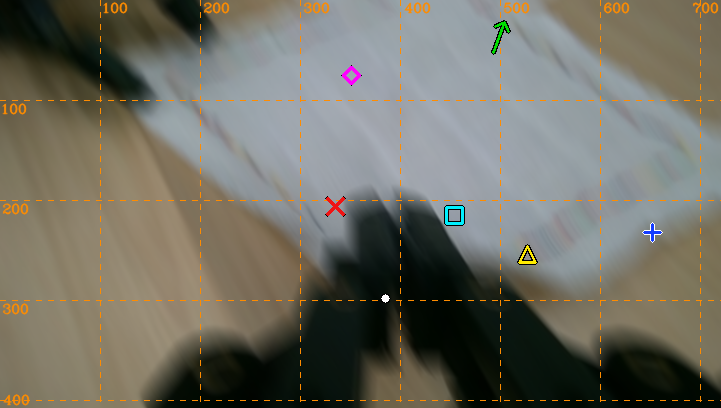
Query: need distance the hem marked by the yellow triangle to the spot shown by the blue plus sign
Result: 73 mm
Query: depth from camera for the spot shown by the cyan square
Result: 193 mm
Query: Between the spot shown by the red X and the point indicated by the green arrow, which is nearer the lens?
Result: The spot shown by the red X
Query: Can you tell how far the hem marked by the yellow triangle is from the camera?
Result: 182 mm
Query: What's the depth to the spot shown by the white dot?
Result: 79 mm
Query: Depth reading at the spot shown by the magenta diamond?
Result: 245 mm
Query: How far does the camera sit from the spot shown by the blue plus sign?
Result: 194 mm
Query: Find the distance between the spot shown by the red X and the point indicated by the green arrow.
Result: 210 mm
